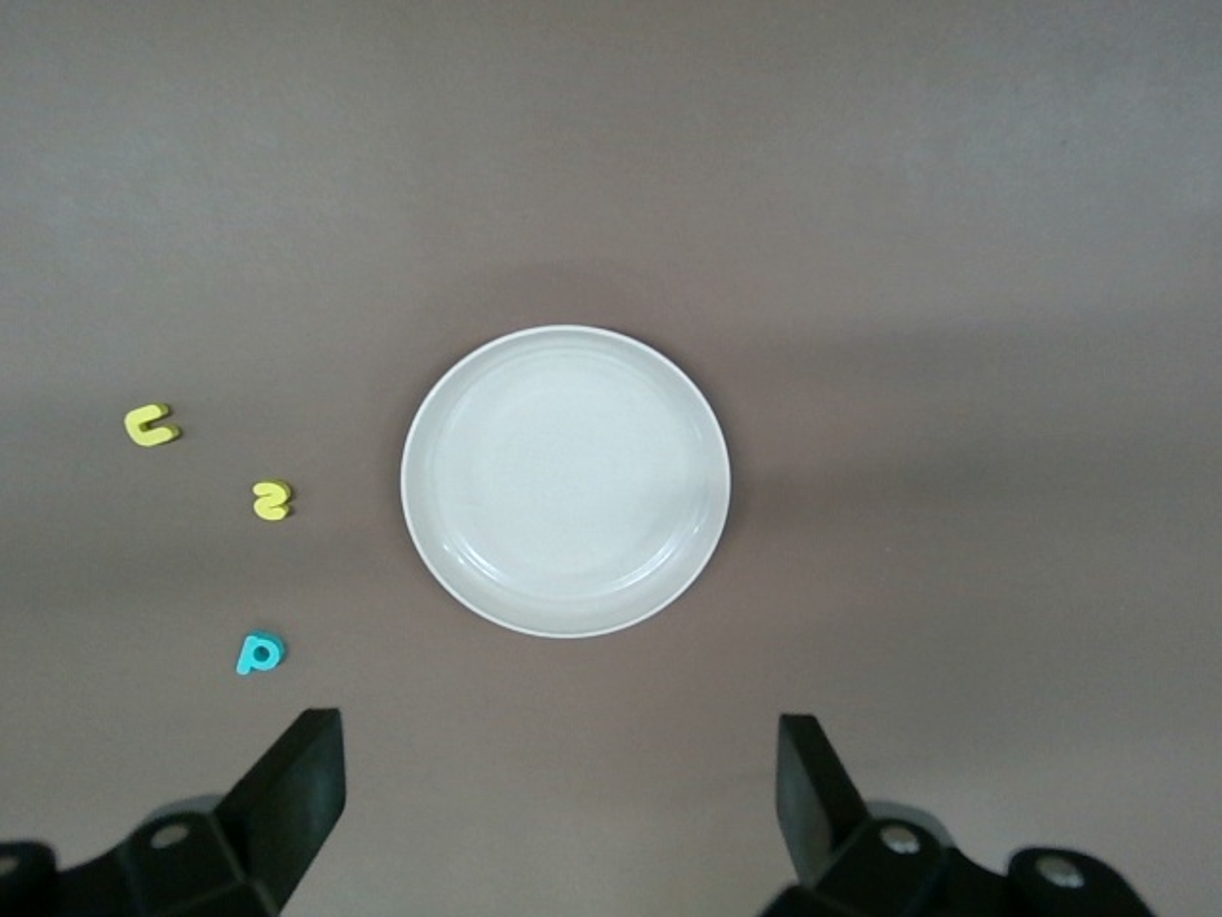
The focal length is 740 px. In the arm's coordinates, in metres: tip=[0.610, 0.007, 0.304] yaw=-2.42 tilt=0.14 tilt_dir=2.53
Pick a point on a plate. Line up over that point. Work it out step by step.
Plate: pixel (566, 463)
Where the gripper would land: (576, 434)
Gap right in the image: about -0.007 m
Gap up in the image: about -0.019 m
Image right, in the arm's axes = (cos(yaw), sin(yaw)) = (cos(-2.42), sin(-2.42)) = (-0.751, -0.661)
Image up, in the arm's axes = (-sin(yaw), cos(yaw)) = (0.661, -0.751)
Move = gap right * image right + gap up * image up = -0.007 * (-0.751, -0.661) + (-0.019) * (0.661, -0.751) = (-0.007, 0.019) m
Target = tip + move = (0.610, 0.007) + (-0.007, 0.019) = (0.603, 0.026) m
Length of the move = sqrt((-0.007)^2 + 0.019^2) = 0.02025 m
Lined up to begin with (within 0.02 m)? 0.02025 >= 0.02, so no
